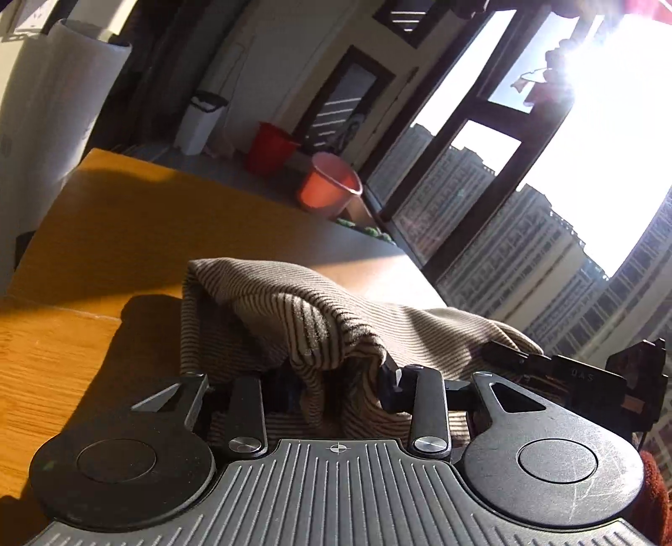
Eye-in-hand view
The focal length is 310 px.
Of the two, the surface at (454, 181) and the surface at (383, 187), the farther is the surface at (383, 187).
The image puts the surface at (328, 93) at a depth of 2.09 metres.
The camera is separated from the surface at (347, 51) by 1.90 metres.
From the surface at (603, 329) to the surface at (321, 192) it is 1.70 metres.
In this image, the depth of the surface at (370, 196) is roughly 2.28 metres.
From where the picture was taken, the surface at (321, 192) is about 1.95 metres away.
